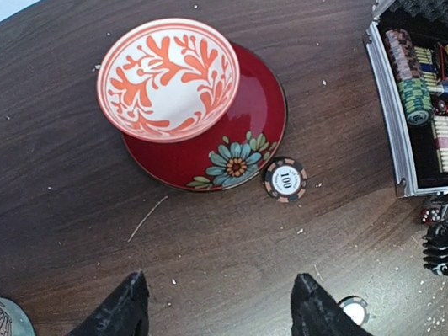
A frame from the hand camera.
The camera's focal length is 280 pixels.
[request] Please give the horizontal and the vertical move that line up the jaws with the red-white bowl @ (168, 81).
[A] right: 48 millimetres, up: 31 millimetres
[B] right: 48 millimetres, down: 31 millimetres
[C] left: 48 millimetres, up: 31 millimetres
[D] left: 48 millimetres, down: 31 millimetres
[reply] [C] left: 48 millimetres, up: 31 millimetres
[request] Report the distance the red-white bowl @ (168, 81) lies ahead of the fingertips along the gripper's heading.
[A] 344 millimetres
[B] 199 millimetres
[C] 115 millimetres
[reply] [B] 199 millimetres
[request] Is 400 millimetres more than the distance from the fingertips to the red saucer @ (224, 157)?
[A] No
[B] Yes
[reply] [B] Yes
